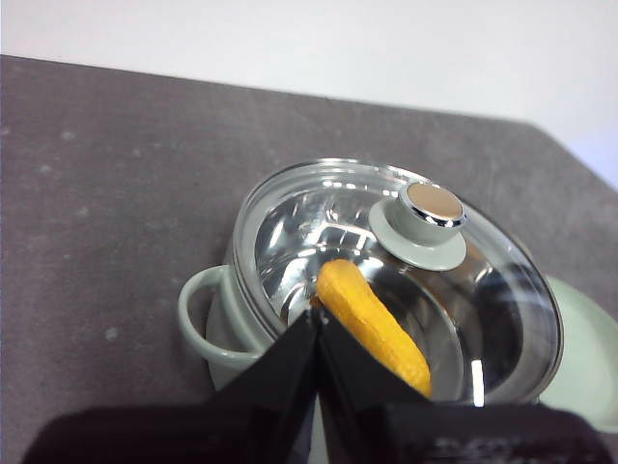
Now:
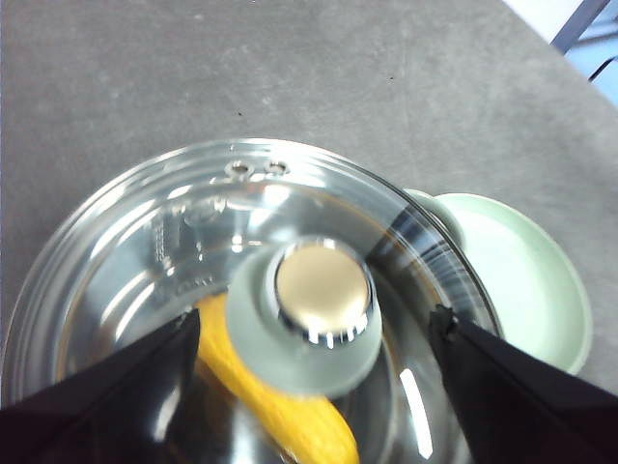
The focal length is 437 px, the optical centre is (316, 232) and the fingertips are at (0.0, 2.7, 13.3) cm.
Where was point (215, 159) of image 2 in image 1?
[360, 168]
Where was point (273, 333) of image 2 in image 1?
[399, 232]
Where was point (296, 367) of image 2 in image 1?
[411, 250]
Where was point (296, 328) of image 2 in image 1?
[420, 213]
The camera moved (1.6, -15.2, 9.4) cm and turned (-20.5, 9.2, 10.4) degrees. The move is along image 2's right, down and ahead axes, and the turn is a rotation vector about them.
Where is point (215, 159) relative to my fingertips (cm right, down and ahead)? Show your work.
Match in image 1: (360, 168)
Lens distortion: small
With the camera's turn undone = (360, 168) rotated by (20.5, -9.2, -10.4) degrees = (261, -9)
Shift in y = -9 - 159 = -168 px
Pixels from centre = -9 - 232 = -241 px
Depth = (focal length * move down - pixels from centre * move ahead) / shift = (437 * (-15.2) - (-241) * 9.4) / (-168) = (-6642.4 - (-2265.4)) / (-168) = -4377 / (-168) = 26.1 cm
Right of the camera = (x - centre x) * depth / focal length = (215 - 316) * 26.1 / 437 = -6.0 cm
Down from the camera = (y - centre y) * depth / focal length = (159 - 232) * 26.1 / 437 = -4.4 cm
Offset = (right, down, depth) - fingertips = (-6.0, -4.4, 26.1) - (0.0, 2.7, 13.3) = (-6.0, -7.1, 12.8) cm
Between the fingers? no
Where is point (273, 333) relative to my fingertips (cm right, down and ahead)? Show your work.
Match in image 1: (399, 232)
Lens distortion: small
With the camera's turn undone = (399, 232) rotated by (20.5, -9.2, -10.4) degrees = (315, 61)
Shift in y = 61 - 333 = -272 px
Pixels from centre = 61 - 232 = -171 px
Depth = (focal length * move down - pixels from centre * move ahead) / shift = (437 * (-15.2) - (-171) * 9.4) / (-272) = (-6642.4 - (-1607.4)) / (-272) = -5035 / (-272) = 18.5 cm
Right of the camera = (x - centre x) * depth / focal length = (273 - 316) * 18.5 / 437 = -1.8 cm
Down from the camera = (y - centre y) * depth / focal length = (333 - 232) * 18.5 / 437 = 4.3 cm
Offset = (right, down, depth) - fingertips = (-1.8, 4.3, 18.5) - (0.0, 2.7, 13.3) = (-1.8, 1.6, 5.2) cm
Between the fingers? no
